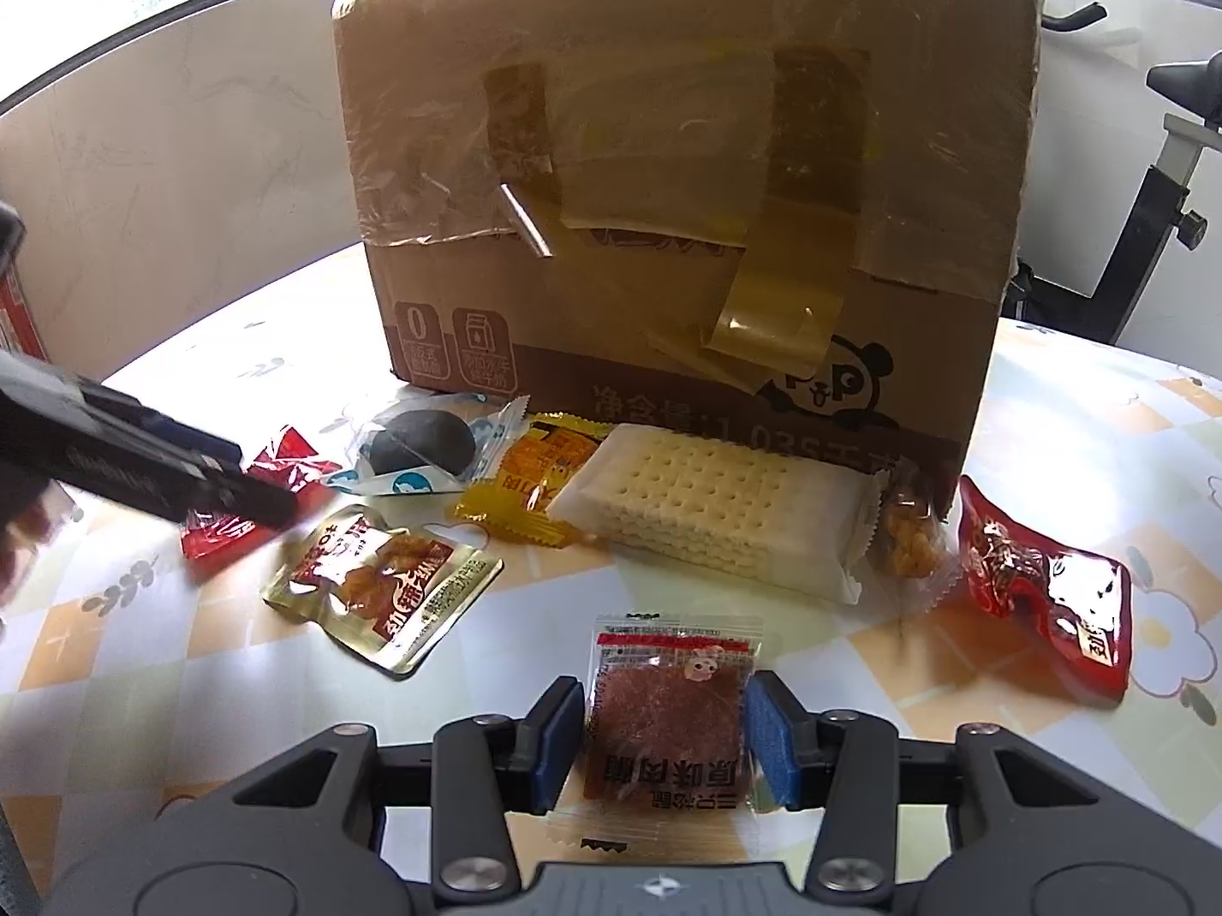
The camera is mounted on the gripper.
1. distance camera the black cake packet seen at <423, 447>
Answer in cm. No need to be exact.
23 centimetres.
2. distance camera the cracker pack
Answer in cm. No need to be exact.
21 centimetres.
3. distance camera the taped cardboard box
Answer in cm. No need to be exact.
18 centimetres.
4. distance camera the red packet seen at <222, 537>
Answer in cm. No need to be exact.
23 centimetres.
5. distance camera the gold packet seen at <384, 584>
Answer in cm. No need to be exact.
21 centimetres.
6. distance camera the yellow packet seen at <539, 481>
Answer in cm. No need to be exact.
24 centimetres.
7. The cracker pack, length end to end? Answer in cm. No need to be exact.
10 centimetres.
